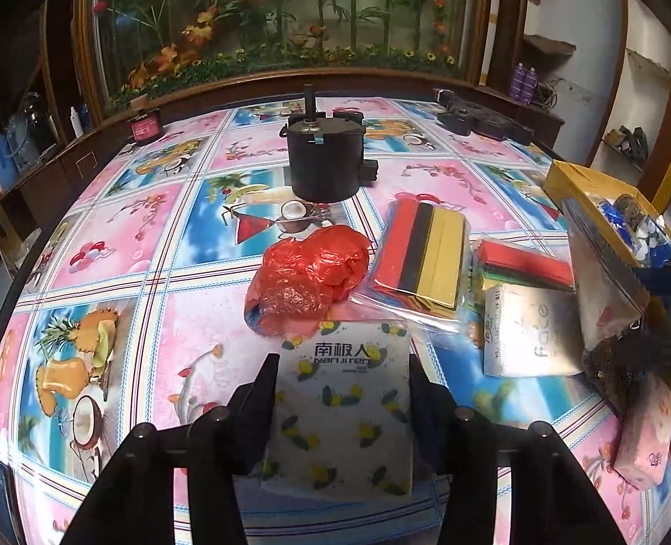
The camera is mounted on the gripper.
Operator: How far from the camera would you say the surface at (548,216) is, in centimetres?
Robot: 22.3
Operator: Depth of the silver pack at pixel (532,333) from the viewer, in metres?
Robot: 0.108
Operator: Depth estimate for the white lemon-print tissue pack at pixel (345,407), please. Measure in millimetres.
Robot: 89
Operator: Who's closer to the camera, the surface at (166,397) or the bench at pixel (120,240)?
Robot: surface at (166,397)
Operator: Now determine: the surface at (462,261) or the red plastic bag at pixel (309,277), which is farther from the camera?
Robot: surface at (462,261)
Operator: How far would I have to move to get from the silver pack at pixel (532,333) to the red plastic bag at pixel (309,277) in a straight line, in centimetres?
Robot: 11.1
